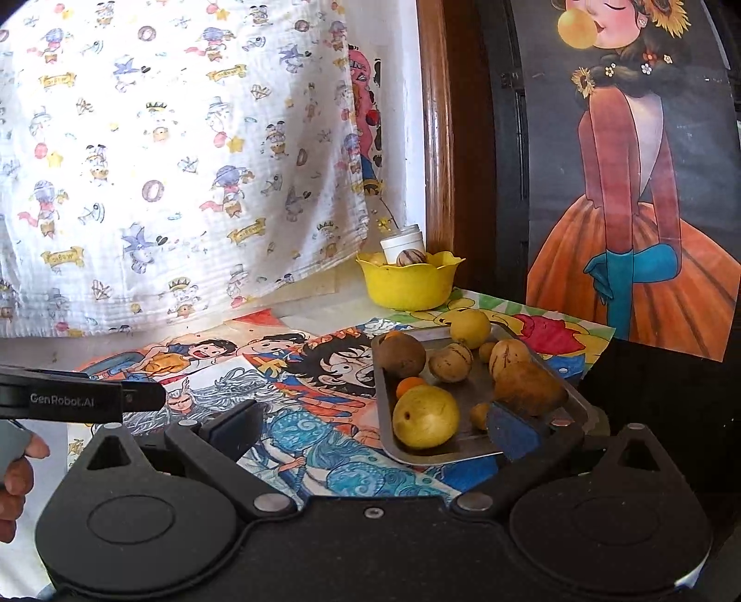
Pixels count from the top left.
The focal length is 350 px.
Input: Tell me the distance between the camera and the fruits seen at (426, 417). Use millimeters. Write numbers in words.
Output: two hundred fifty-seven millimetres
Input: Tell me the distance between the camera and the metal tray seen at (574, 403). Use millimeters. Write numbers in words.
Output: two hundred ninety-six millimetres
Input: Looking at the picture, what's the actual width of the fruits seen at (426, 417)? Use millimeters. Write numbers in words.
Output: fifty-five millimetres
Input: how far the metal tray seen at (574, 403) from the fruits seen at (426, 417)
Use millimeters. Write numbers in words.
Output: one hundred sixty-four millimetres
